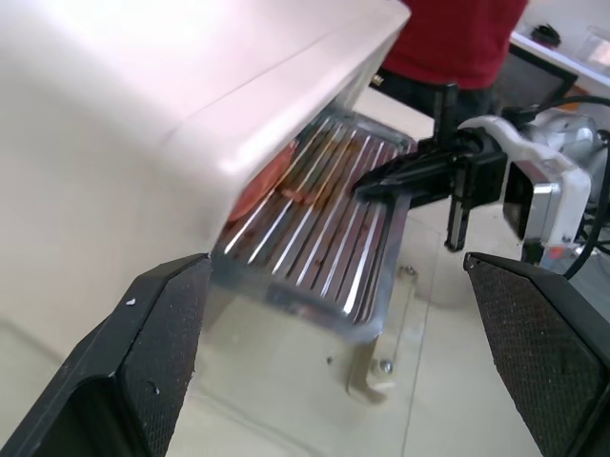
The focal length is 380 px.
> Say how far pixel (553, 204) is from pixel (300, 353). In mm, please.
181
> Along the viewing direction, how far away is pixel (300, 353) in mm?
259
> depth of pixel (335, 78)
In mm, please.
174
> What's the camera's distance to pixel (518, 342) in mm?
78
> Less than 220 mm between the lens and pixel (490, 271)? Yes or no?
yes
> distance camera pixel (356, 134)
In mm, please.
332
> Pixel (553, 204) closer than 500 mm to the lens? Yes or no?
yes
> What's the camera depth reading for pixel (207, 409) in mm?
217
